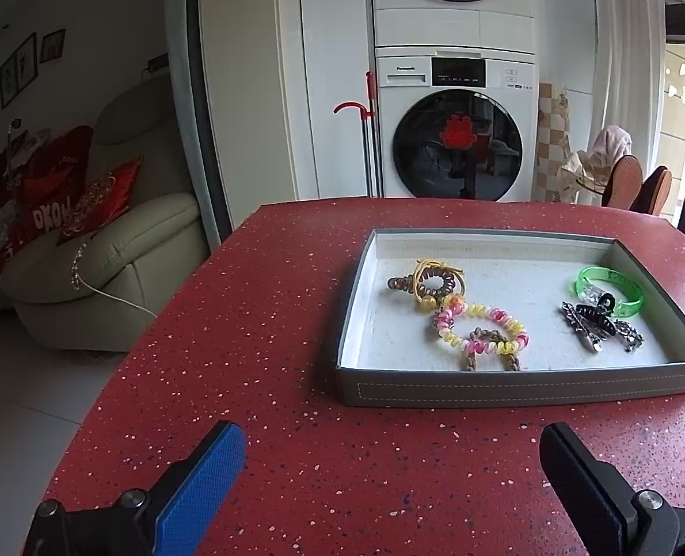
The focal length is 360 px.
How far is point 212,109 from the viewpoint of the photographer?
1017mm

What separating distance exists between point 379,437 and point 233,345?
16.1 centimetres

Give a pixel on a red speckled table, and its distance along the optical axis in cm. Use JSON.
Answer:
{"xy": [285, 296], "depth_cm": 35.9}

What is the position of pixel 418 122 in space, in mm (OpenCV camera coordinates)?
(261, -582, 1209)

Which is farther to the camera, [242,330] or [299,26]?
[299,26]

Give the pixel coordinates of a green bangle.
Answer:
(610, 288)

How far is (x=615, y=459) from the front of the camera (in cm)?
14.9

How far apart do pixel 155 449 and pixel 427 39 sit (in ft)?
4.423

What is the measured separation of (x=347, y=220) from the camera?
0.516 metres

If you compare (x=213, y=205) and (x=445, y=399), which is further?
(x=213, y=205)

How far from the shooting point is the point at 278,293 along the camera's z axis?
1.201 feet

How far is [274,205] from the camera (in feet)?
2.032

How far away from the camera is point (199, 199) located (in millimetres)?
1199

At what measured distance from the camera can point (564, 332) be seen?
0.250 m

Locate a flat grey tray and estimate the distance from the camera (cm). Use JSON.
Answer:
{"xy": [521, 391], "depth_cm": 19.2}

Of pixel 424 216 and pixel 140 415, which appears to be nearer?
pixel 140 415

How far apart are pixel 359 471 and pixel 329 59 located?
1353 millimetres

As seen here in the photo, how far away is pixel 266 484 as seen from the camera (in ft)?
0.601

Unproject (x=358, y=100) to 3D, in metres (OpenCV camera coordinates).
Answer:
(0.038, -0.605, 1.100)
